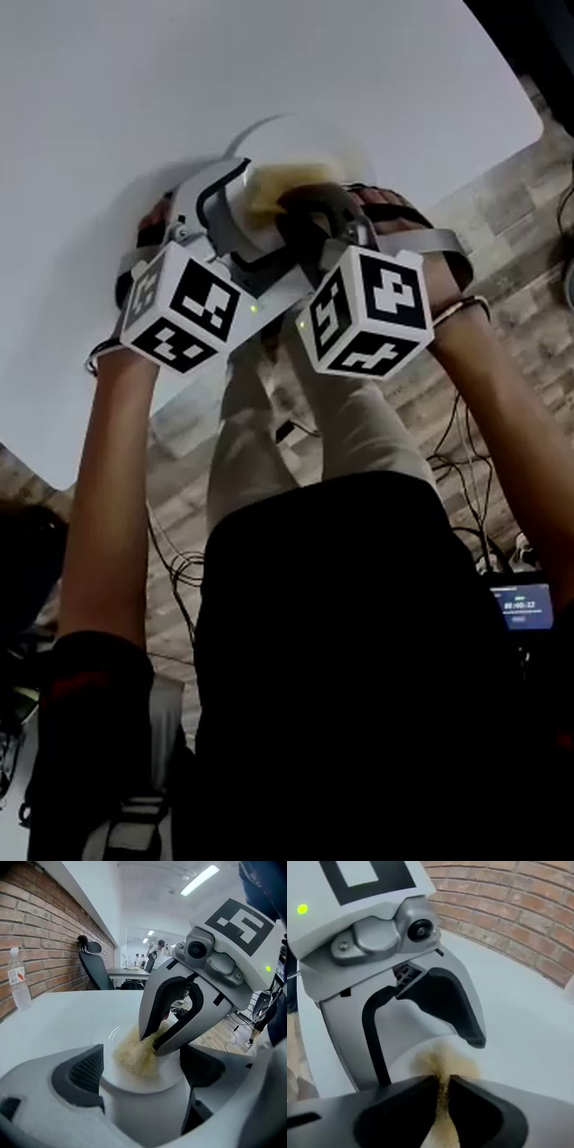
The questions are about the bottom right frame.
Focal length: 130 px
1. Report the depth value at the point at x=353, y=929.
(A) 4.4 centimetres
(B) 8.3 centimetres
B
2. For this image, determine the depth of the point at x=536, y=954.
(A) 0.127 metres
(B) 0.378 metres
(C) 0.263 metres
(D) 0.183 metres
B
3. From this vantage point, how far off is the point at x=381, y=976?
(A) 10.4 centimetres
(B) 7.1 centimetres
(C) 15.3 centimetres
A
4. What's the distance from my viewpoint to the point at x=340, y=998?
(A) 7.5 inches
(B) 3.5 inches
B
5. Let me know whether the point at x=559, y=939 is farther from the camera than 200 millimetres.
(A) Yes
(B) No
A
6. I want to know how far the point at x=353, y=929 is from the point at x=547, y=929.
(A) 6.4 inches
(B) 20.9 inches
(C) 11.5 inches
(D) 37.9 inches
B
